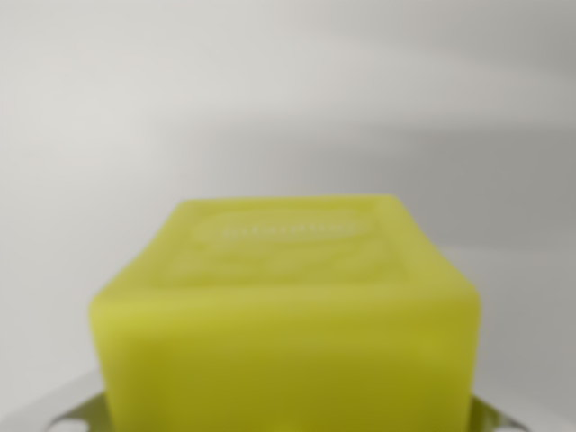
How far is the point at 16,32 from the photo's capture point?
206 mm

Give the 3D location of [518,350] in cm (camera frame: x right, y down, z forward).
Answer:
(12.2, 7.3, 25.0)

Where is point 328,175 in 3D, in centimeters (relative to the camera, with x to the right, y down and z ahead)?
(1.7, -2.1, 22.3)

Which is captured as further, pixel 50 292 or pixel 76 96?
pixel 50 292

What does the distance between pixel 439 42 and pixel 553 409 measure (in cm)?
21.2

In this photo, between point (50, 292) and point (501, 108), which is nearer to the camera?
point (501, 108)

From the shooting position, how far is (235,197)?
22.5 cm

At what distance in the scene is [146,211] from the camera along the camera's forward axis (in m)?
0.230

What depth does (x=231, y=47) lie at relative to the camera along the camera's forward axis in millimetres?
206

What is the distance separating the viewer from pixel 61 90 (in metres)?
0.213

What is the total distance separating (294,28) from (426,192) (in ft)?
0.324

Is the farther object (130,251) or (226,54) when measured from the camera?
(130,251)

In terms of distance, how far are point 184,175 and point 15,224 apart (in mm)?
91

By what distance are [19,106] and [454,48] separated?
202 millimetres

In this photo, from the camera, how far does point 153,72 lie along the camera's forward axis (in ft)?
0.688

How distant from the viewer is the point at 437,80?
20.9cm

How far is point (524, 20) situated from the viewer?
201 mm

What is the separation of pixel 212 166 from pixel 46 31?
93 mm

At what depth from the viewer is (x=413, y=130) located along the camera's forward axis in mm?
216

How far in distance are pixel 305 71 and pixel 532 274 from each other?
15.4 centimetres

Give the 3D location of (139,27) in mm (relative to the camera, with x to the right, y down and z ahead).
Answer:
(-69, -84, 204)
